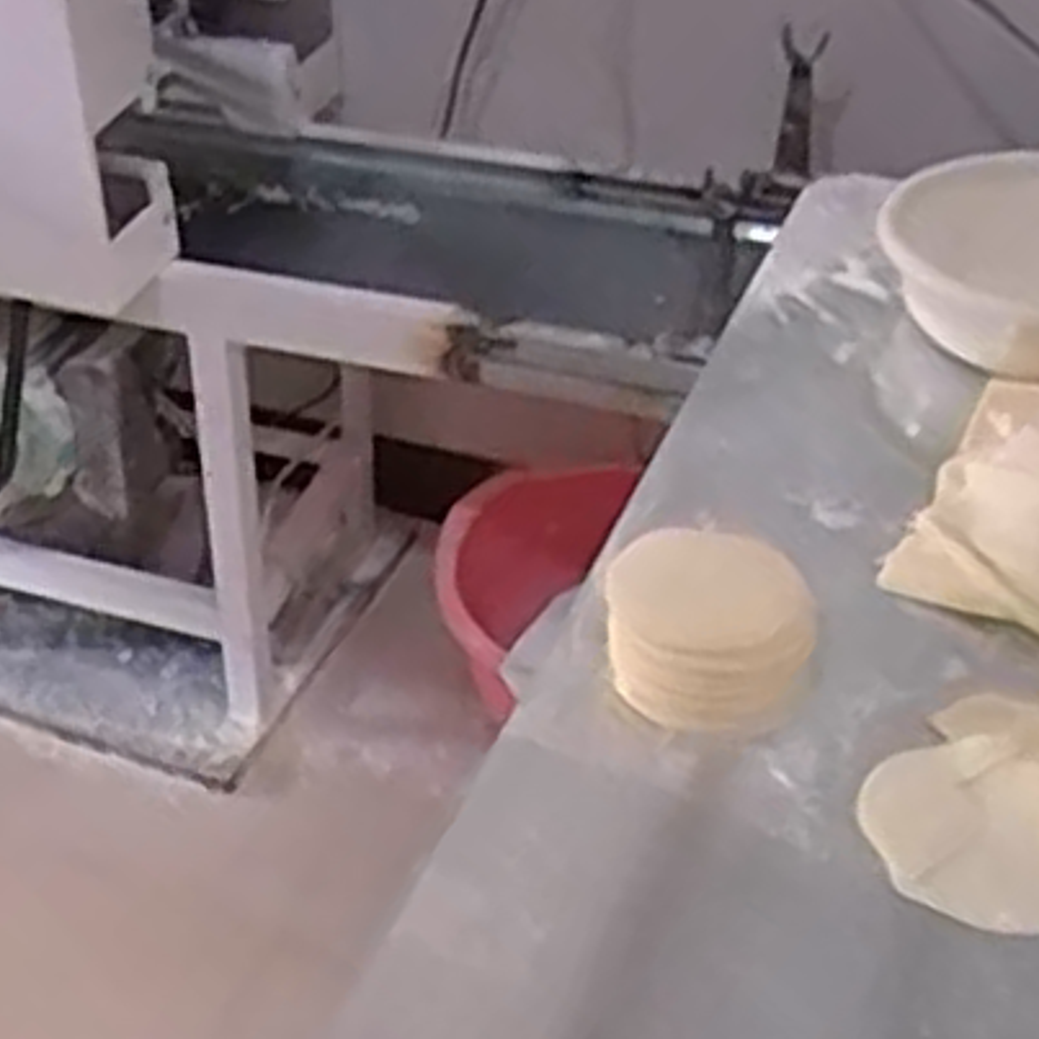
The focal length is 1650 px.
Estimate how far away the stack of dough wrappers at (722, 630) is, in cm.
73.5
